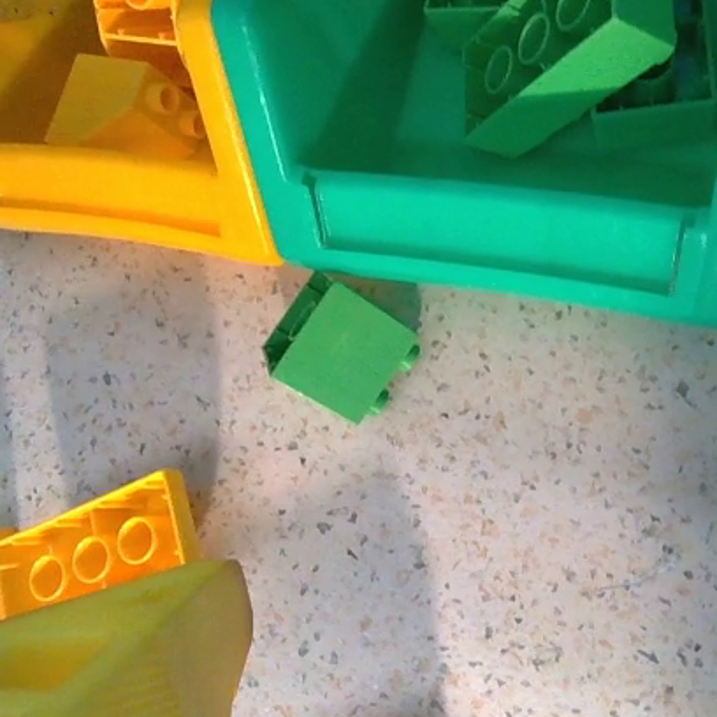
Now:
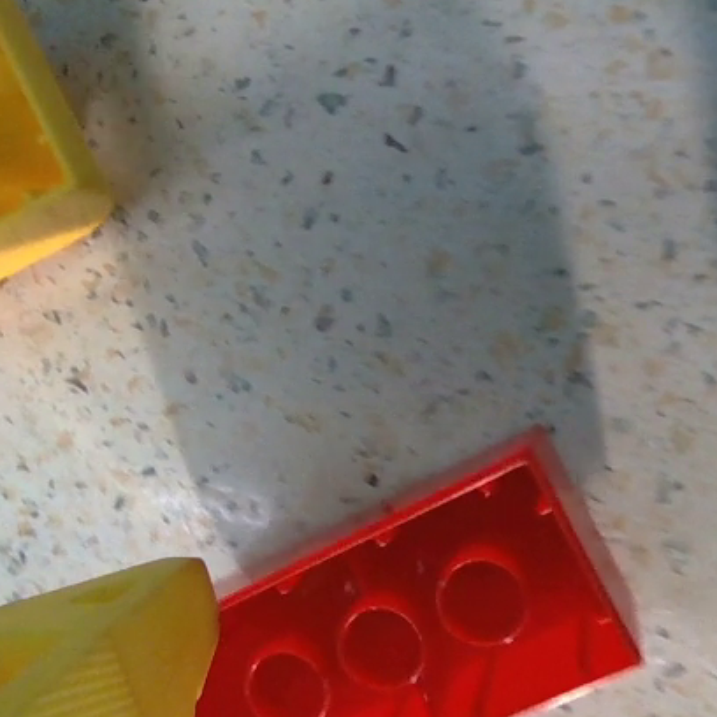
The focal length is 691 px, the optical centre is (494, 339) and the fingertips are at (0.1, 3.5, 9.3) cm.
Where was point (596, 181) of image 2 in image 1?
[452, 588]
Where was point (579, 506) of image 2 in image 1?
out of view
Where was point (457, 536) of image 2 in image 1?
out of view
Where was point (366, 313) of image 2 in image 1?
[325, 648]
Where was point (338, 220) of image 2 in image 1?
[318, 593]
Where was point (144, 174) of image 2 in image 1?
[225, 553]
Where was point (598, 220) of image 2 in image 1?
[451, 610]
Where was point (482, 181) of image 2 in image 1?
[393, 581]
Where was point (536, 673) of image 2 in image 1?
out of view
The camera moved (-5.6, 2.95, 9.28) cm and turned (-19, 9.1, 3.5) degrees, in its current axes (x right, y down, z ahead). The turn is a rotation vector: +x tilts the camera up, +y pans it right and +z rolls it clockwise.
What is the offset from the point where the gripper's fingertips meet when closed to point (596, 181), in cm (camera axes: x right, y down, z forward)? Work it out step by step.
Match in image 1: (452, 588)
Lens distortion: small
With the camera's turn undone = (452, 588) rotated by (19, -9.1, -3.5) degrees = (353, 356)
Parallax in x = 353 - 596 = -243 px
Pixels from centre = 353 - 494 = -141 px
Depth = (focal length × move right - pixels from centre × move ahead) / parallax = (691 × (-5.6) - (-141) × 9.28) / (-243) = (-3869.6 - (-1308.48)) / (-243) = -2561.12 / (-243) = 10.5 cm
Right of the camera = (x - centre x) × depth / focal length = (596 - 494) × 10.5 / 691 = 1.5 cm
Down from the camera = (y - centre y) × depth / focal length = (181 - 339) × 10.5 / 691 = -2.4 cm
From the fingertips = (right, down, depth) - fingertips = (1.5, -2.4, 10.5) - (0.1, 3.5, 9.3) = (1.4, -5.9, 1.2) cm
Is that point where the fingertips would close? no
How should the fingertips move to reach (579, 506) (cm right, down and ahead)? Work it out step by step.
Match in image 1: out of view, so can't triangulate
Estimated depth ≈ 10.4 cm
Right of the camera = (x - centre x) × depth / focal length = (579 - 494) × 10.4 / 691 = 1.3 cm
Down from the camera = (y - centre y) × depth / focal length = (506 - 339) × 10.4 / 691 = 2.5 cm
From the fingertips = (right, down, depth) - fingertips = (1.3, 2.5, 10.4) - (0.1, 3.5, 9.3) = (1.2, -1.0, 1.1) cm
Is that point where the fingertips would close? maybe
